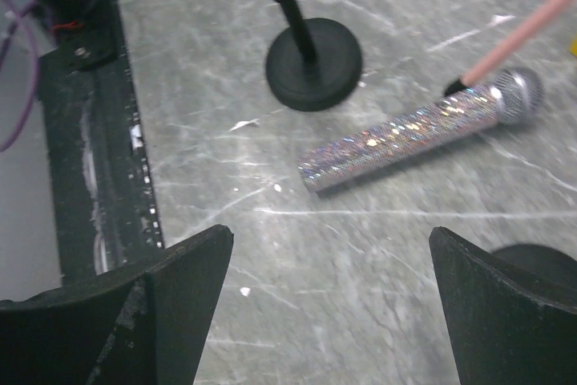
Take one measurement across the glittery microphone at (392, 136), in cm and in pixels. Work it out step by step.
Real span ≈ 22.7 cm
Edge pixels: (298, 169), (542, 86)
Apparent span = √((542 - 298)² + (169 - 86)²) = 258 px
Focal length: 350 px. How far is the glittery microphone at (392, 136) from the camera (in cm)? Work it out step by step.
Depth = focal length · real span / apparent span = 350 · 22.7 / 258 = 30.8 cm
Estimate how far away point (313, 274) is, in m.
0.333
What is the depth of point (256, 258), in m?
0.345
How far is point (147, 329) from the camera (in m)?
0.089
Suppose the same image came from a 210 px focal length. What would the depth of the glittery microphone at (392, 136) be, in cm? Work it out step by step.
Depth = focal length · real span / apparent span = 210 · 22.7 / 258 = 18.5 cm
